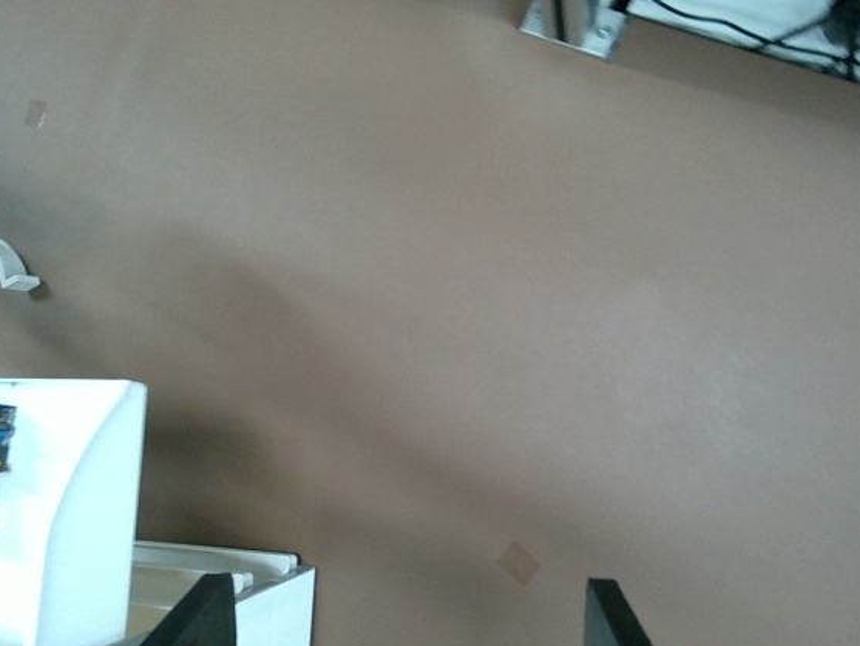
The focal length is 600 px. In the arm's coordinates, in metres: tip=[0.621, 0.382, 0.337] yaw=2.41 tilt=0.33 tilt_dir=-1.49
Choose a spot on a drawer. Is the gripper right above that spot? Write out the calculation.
Drawer: at (50, 527)
Where the gripper would land: (538, 488)
Offset right in the image: about -0.223 m
Offset up in the image: about -0.001 m
Image right, in the arm's axes = (cos(yaw), sin(yaw)) = (cos(2.41), sin(2.41)) = (-0.744, 0.668)
Image up, in the arm's axes = (-sin(yaw), cos(yaw)) = (-0.668, -0.744)
Move = offset right * image right + offset up * image up = -0.223 * (-0.744, 0.668) + (-0.001) * (-0.668, -0.744) = (0.167, -0.148) m
Goal = tip + move = (0.621, 0.382) + (0.167, -0.148) = (0.788, 0.234) m
Length of the move = sqrt(0.167^2 + (-0.148)^2) = 0.223 m
Lined up (within 0.02 m)? 0.223 >= 0.02, so no
